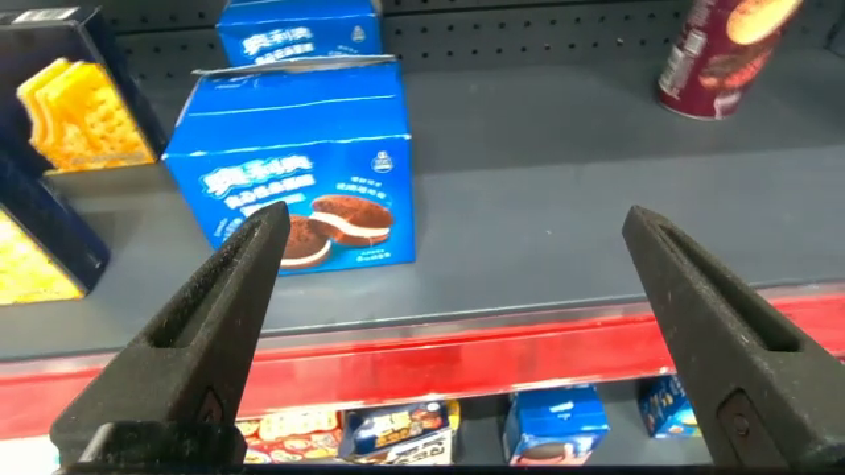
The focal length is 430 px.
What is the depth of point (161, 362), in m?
0.07
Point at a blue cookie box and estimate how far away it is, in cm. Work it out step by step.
Location: (304, 157)
Opposite edges: (171, 174), (411, 159)
Span in pixels = sqrt((411 - 171)**2 + (174 - 159)**2) = 240 px
Physical span ~ 10.4 cm
Depth = focal length * physical span / span in pixels = 430 * 10.4 / 240 = 18.6 cm
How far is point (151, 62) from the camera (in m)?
0.39
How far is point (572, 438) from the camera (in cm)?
45.3
